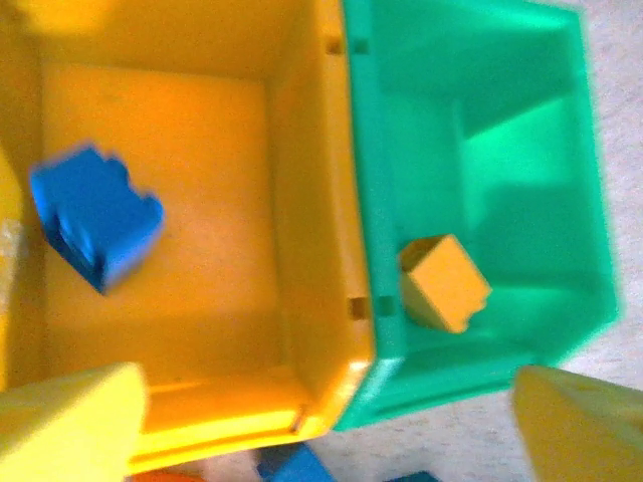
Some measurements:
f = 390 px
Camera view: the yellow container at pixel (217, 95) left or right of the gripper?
left
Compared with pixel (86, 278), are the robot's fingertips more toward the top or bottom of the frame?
bottom
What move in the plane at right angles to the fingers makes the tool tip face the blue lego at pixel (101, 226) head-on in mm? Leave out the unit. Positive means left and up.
+76, +18
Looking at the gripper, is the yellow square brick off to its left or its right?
right
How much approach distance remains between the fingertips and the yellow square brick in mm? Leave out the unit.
93
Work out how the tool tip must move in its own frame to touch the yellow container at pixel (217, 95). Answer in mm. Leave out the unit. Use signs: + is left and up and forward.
+55, +49, +134
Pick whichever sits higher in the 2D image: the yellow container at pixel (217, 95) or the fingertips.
the yellow container at pixel (217, 95)
